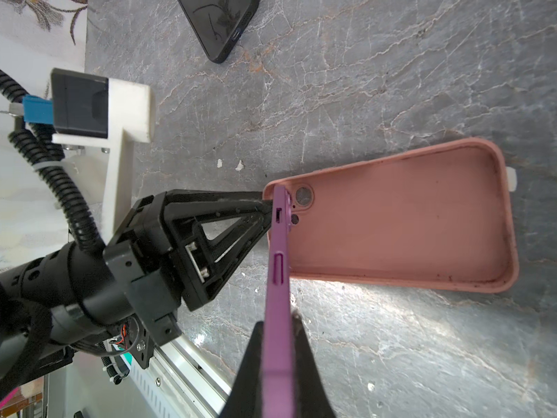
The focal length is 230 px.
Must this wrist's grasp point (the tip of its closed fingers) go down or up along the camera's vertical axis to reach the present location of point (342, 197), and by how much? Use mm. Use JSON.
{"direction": "up", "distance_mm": 55}

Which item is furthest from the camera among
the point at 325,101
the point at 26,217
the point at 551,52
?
the point at 26,217

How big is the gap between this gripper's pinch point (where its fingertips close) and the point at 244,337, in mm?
160

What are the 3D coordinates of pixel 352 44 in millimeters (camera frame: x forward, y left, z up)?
(162, -52, 108)

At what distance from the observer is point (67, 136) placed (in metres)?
0.125

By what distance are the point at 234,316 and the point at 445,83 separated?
24.5 centimetres

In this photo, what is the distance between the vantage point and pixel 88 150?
138 millimetres

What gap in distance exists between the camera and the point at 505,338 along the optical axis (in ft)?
0.408

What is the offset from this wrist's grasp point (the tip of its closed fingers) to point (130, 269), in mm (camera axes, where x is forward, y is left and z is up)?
(30, 77, 17)

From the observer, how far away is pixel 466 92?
0.419ft

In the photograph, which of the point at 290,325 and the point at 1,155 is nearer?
the point at 290,325

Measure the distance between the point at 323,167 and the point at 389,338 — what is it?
117mm

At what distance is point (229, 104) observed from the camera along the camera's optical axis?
23.5 cm

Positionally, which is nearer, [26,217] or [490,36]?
[490,36]

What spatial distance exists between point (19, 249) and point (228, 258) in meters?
0.626

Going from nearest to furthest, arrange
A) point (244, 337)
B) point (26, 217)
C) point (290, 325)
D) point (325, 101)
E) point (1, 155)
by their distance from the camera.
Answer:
point (290, 325)
point (325, 101)
point (244, 337)
point (1, 155)
point (26, 217)

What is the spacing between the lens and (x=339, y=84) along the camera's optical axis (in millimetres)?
169

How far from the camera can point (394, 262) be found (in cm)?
15.3

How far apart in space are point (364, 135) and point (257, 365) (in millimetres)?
142

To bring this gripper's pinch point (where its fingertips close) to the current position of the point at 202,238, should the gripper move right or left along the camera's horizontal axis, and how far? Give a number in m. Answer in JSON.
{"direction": "left", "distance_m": 0.050}

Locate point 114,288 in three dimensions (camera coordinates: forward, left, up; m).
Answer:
(0.147, 0.102, -0.046)

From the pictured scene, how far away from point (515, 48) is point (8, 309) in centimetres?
29.8

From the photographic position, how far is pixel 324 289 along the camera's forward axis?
0.601 feet

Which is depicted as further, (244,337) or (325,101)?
(244,337)

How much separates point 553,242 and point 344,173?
0.107 metres

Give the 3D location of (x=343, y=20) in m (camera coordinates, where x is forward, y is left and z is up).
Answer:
(0.165, -0.047, 0.127)

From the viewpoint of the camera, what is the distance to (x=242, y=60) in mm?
224
